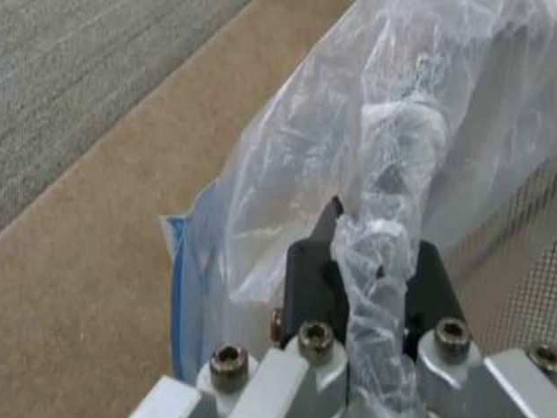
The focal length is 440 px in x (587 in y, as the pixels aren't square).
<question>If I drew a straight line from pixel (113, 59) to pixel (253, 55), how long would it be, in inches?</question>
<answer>10.2</answer>
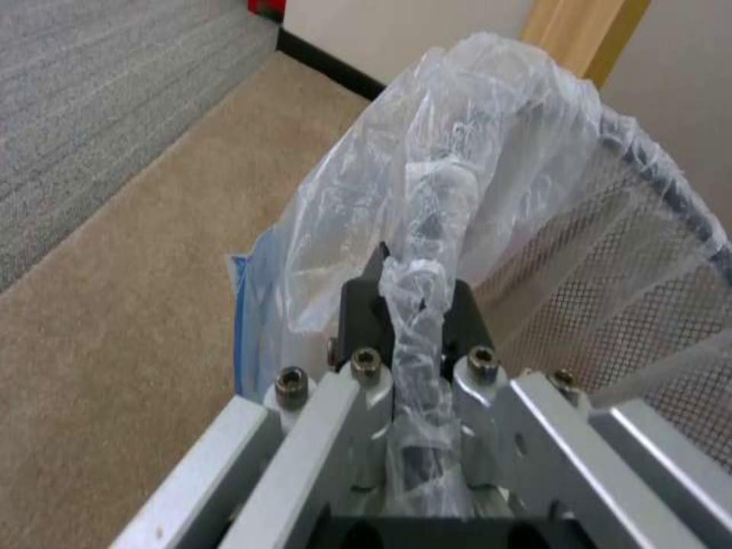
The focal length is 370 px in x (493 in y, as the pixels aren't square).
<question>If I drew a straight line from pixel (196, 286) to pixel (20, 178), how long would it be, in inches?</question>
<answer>11.2</answer>
